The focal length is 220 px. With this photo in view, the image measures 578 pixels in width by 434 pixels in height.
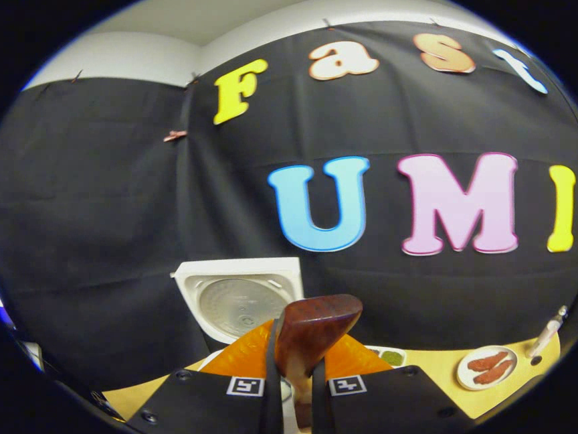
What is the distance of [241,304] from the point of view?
1.223 feet

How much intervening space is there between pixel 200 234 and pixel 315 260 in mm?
494

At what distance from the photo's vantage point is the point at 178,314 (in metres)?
0.910

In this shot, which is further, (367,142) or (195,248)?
(195,248)

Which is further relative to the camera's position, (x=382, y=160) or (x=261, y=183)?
(x=261, y=183)

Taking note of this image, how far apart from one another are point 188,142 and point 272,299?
863 millimetres

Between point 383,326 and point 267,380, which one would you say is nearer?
point 267,380

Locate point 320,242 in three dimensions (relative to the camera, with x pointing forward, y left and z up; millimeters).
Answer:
(638, -96, -88)

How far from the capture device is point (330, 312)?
0.227 feet

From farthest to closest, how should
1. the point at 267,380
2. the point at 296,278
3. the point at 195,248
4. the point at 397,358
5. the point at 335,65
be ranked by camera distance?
the point at 195,248
the point at 335,65
the point at 397,358
the point at 296,278
the point at 267,380

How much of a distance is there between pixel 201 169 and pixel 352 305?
88.0cm

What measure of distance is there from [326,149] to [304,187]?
14.6 cm

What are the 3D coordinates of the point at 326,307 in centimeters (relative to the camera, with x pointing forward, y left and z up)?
(7.2, -1.4, -3.8)

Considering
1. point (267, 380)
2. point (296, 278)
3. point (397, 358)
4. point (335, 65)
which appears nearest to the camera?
point (267, 380)

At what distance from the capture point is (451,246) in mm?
456

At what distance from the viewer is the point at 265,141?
69.8 centimetres

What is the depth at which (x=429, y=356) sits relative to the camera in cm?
37.7

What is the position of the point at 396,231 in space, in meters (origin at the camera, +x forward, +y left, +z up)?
(0.534, -0.294, -0.043)

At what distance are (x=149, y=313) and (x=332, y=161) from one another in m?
1.143

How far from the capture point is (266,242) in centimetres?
75.3

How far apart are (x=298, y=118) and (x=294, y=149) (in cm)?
12.3

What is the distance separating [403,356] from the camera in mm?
411

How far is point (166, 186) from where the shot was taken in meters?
0.885
